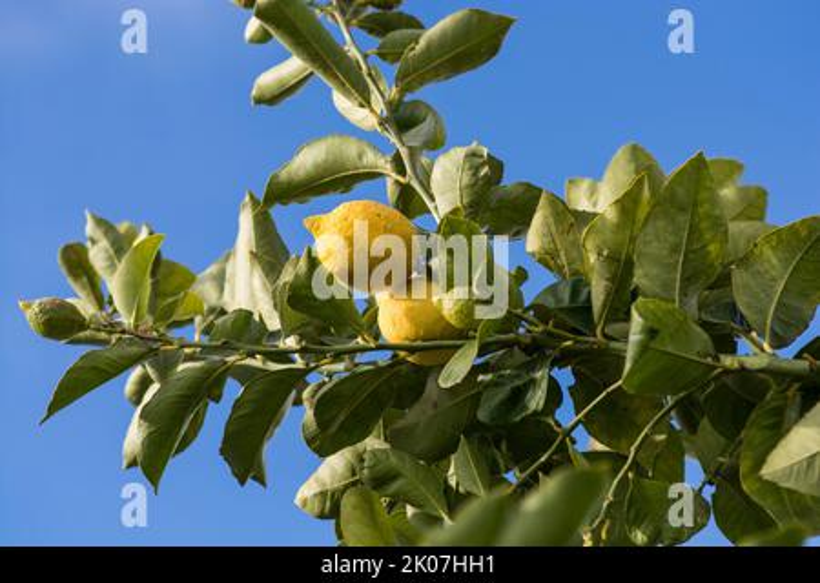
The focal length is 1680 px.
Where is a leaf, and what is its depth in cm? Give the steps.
Location: (682, 237)
Opposite edges: (669, 299), (700, 153)
Span in pixels = √((700 - 669)² + (299 - 153)²) = 149 px
Physical span ≈ 10.5 cm
Distance = focal length · physical span / span in pixels = 1680 · 10.5 / 149 = 118.4 cm
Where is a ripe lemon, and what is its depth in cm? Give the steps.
Location: (345, 241)
Opposite edges: (305, 226), (412, 246)
Span in pixels = √((412 - 305)² + (246 - 226)²) = 109 px
Physical span ≈ 8.1 cm
Distance = focal length · physical span / span in pixels = 1680 · 8.1 / 109 = 124.8 cm
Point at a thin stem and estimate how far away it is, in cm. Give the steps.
Location: (638, 449)
Opposite edges: (589, 531), (715, 372)
Span in pixels = √((715 - 589)² + (531 - 372)²) = 203 px
Physical span ≈ 14.4 cm
Distance = focal length · physical span / span in pixels = 1680 · 14.4 / 203 = 119.2 cm
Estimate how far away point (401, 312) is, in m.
1.24
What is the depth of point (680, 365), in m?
1.12
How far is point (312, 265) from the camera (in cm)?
121.8
